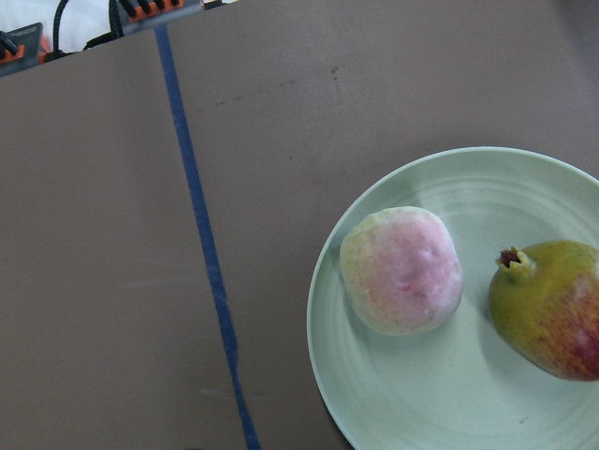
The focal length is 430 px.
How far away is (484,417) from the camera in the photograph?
284 mm

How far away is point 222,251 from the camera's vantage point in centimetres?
32.5

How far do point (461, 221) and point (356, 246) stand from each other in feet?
0.313

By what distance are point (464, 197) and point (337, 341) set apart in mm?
132

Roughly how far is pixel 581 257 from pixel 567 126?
0.123m

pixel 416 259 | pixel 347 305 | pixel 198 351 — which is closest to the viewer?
pixel 416 259

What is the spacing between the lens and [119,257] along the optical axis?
0.333m

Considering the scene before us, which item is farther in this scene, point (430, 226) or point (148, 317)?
point (148, 317)

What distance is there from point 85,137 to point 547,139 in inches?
13.80

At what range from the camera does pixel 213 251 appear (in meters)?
0.325

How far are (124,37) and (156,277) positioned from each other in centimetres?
19.9

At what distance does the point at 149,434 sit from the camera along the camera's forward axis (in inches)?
12.44

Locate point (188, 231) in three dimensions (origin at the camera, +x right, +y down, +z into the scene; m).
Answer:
(-0.085, 0.006, 0.330)

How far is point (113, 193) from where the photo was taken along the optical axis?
340 mm

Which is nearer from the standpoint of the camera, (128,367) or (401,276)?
(401,276)

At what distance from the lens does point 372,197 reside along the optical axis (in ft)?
0.946

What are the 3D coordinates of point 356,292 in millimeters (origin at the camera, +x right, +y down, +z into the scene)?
(32, 40, 248)

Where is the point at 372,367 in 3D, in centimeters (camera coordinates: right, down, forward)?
(4.8, 9.7, 29.4)

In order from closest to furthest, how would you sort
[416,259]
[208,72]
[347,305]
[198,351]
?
[416,259]
[347,305]
[198,351]
[208,72]

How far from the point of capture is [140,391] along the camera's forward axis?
12.60 inches

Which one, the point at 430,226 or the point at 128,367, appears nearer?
the point at 430,226

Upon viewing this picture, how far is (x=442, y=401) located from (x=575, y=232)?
14.3 cm

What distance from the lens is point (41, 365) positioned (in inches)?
13.04
